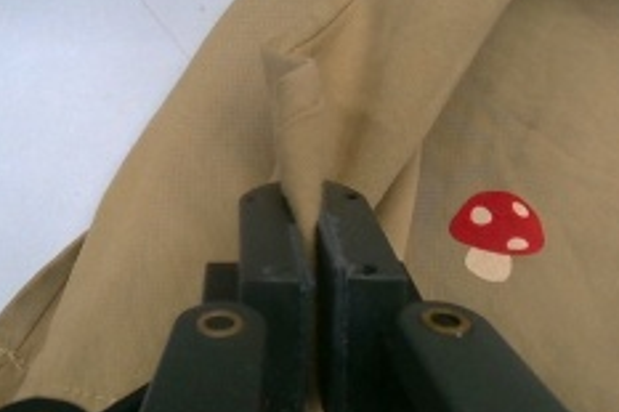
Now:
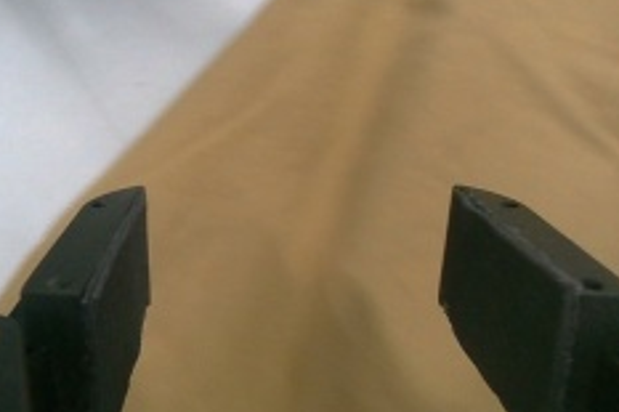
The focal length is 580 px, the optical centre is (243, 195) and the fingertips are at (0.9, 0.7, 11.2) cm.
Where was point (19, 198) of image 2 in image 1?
[99, 113]
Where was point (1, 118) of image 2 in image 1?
[76, 45]
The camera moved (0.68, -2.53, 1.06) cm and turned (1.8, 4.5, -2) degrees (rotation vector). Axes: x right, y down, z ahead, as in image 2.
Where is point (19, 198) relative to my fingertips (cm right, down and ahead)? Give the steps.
Match in image 1: (99, 113)
Lens distortion: small
Corrected for the turn = (99, 113) rotated by (-1.8, -4.5, 2) degrees = (53, 124)
Disparity in y = 124 - 198 = -74 px
Pixels from centre = 124 - 195 = -71 px
Depth = (focal length * move down - pixels from centre * move ahead) / disparity = (580 * (-2.53) - (-71) * 1.06) / (-74) = (-1467.4 - (-75.26)) / (-74) = -1392.14 / (-74) = 18.8 cm
Right of the camera = (x - centre x) * depth / focal length = (19 - 243) * 18.8 / 580 = -7.3 cm
Down from the camera = (y - centre y) * depth / focal length = (198 - 195) * 18.8 / 580 = 0.1 cm
From the fingertips = (right, down, depth) - fingertips = (-7.3, 0.1, 18.8) - (0.9, 0.7, 11.2) = (-8.2, -0.6, 7.6) cm
If I closed now, would that point be between the fingertips? no
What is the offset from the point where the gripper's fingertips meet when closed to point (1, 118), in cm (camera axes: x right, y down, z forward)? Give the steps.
Match in image 1: (76, 45)
Lens distortion: small
Corrected for the turn = (76, 45) rotated by (-1.8, -4.5, 2) degrees = (32, 54)
Disparity in y = 54 - 118 = -64 px
Pixels from centre = 54 - 195 = -141 px
Depth = (focal length * move down - pixels from centre * move ahead) / disparity = (580 * (-2.53) - (-141) * 1.06) / (-64) = (-1467.4 - (-149.46)) / (-64) = -1317.94 / (-64) = 20.6 cm
Right of the camera = (x - centre x) * depth / focal length = (1 - 243) * 20.6 / 580 = -8.6 cm
Down from the camera = (y - centre y) * depth / focal length = (118 - 195) * 20.6 / 580 = -2.7 cm
From the fingertips = (right, down, depth) - fingertips = (-8.6, -2.7, 20.6) - (0.9, 0.7, 11.2) = (-9.5, -3.4, 9.4) cm
If I closed now, would that point be between the fingertips? no
